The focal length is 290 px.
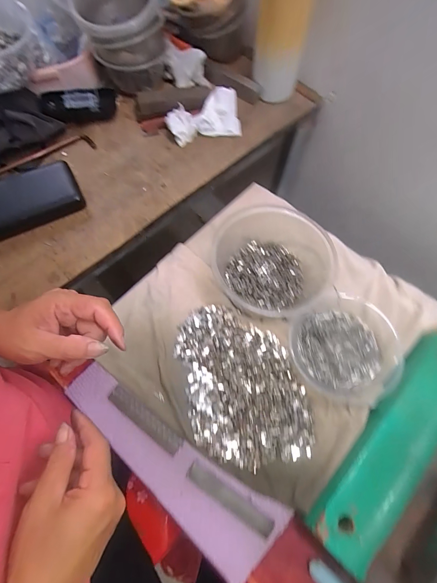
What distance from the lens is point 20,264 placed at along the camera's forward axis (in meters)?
0.38

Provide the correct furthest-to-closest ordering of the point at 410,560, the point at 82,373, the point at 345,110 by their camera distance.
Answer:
the point at 345,110 > the point at 82,373 > the point at 410,560

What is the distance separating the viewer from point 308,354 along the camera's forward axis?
34.3cm

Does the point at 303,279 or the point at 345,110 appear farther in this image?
the point at 345,110

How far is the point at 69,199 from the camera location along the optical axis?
1.281 ft

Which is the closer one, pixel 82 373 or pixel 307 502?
pixel 307 502

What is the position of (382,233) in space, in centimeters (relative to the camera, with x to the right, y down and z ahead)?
(42.4, -15.1, 76.3)

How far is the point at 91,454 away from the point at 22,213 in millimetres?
321

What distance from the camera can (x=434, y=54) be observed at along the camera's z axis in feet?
1.51

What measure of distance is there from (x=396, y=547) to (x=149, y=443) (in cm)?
24.5

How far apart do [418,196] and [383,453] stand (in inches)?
25.38

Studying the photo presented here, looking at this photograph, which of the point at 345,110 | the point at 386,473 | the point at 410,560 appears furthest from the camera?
the point at 345,110

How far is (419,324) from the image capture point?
1.212 feet

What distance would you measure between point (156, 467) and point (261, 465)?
0.11 m

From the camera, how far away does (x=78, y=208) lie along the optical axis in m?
0.40

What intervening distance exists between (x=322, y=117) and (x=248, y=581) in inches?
25.20

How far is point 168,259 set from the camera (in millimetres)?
418

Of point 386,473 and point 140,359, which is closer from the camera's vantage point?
point 386,473

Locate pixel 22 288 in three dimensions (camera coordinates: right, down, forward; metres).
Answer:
(-0.240, -0.003, 0.362)

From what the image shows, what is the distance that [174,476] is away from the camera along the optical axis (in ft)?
1.04

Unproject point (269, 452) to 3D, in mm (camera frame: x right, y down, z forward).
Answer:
(54, 172, 314)

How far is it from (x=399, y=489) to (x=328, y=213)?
0.61 meters

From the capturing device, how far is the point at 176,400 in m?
0.34
